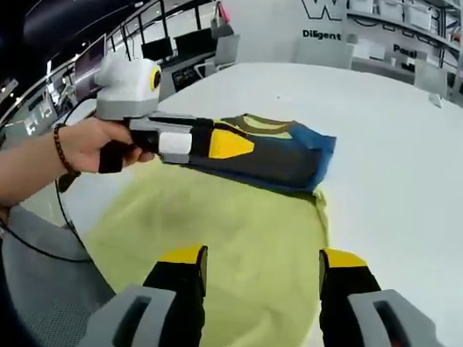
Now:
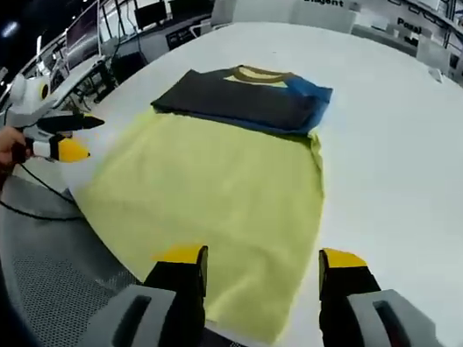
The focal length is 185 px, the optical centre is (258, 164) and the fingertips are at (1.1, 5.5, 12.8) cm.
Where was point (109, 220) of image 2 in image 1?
[116, 265]
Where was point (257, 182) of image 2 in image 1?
[264, 242]
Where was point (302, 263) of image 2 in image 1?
[308, 318]
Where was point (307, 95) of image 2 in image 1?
[311, 148]
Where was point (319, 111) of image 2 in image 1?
[324, 164]
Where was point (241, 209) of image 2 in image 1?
[247, 269]
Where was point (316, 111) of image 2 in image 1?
[320, 165]
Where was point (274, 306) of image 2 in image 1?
out of view
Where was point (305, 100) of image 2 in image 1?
[310, 153]
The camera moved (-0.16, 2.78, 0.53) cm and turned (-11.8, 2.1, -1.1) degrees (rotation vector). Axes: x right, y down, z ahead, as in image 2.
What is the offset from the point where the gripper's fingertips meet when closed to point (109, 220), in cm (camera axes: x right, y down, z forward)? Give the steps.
Match in image 1: (116, 265)
Lens distortion: too large to triangulate
Estimated depth ≈ 18.3 cm
Right of the camera ≈ -20.3 cm
Down from the camera ≈ 7.6 cm
Offset = (right, down, depth) - fingertips = (-20.3, 7.6, 18.3) - (1.1, 5.5, 12.8) = (-21.4, 2.1, 5.5) cm
If I closed now, would that point be between the fingertips? no
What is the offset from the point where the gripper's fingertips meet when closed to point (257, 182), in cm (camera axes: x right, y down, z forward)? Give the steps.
Match in image 1: (264, 242)
Lens distortion: too large to triangulate
Estimated depth ≈ 21.2 cm
Right of the camera = (x - centre x) · depth / focal length = (257 - 258) · 21.2 / 185 = -0.1 cm
Down from the camera = (y - centre y) · depth / focal length = (182 - 164) · 21.2 / 185 = 2.1 cm
Offset = (right, down, depth) - fingertips = (-0.1, 2.1, 21.2) - (1.1, 5.5, 12.8) = (-1.2, -3.4, 8.4) cm
If I closed now, would that point be between the fingertips? no
